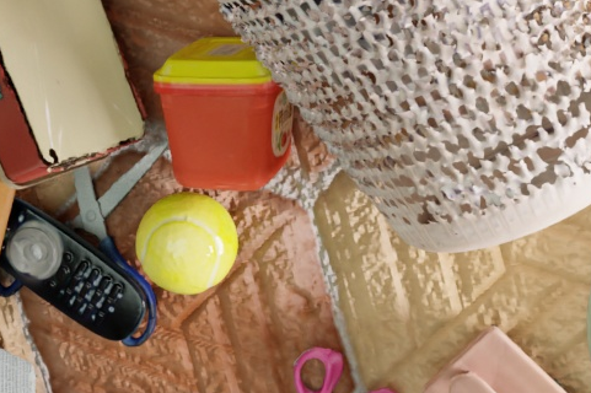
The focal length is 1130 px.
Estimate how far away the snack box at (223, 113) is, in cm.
67.8
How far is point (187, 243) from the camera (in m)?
0.684
